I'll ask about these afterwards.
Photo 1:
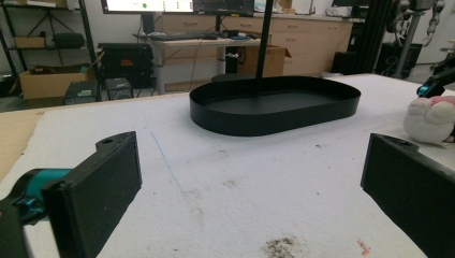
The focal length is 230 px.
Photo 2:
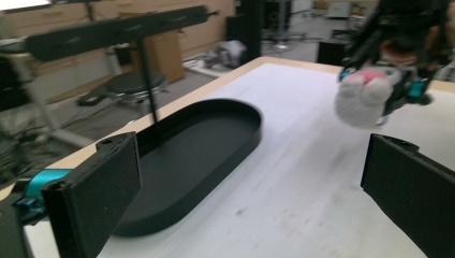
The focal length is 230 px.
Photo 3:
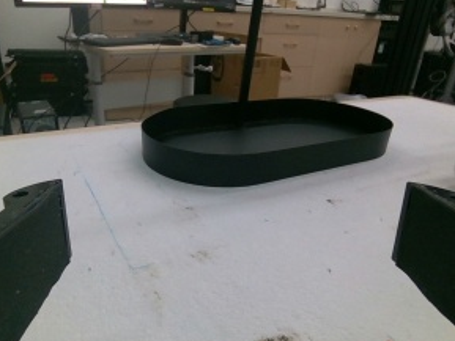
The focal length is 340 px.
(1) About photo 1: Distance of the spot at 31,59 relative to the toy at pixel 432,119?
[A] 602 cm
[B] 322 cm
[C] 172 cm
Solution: [B]
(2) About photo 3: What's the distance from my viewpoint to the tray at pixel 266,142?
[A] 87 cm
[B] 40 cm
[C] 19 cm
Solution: [B]
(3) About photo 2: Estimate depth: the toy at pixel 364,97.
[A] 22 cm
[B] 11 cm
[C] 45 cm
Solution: [A]
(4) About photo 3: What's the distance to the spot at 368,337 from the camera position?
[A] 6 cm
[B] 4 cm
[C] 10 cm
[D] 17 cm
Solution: [D]
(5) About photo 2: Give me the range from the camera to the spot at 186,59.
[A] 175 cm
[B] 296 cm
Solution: [B]
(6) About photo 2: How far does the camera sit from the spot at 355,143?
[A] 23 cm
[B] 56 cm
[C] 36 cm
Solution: [C]
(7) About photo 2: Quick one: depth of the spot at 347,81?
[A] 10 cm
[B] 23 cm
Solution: [B]
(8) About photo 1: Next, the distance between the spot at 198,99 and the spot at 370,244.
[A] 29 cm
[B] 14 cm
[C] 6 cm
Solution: [A]
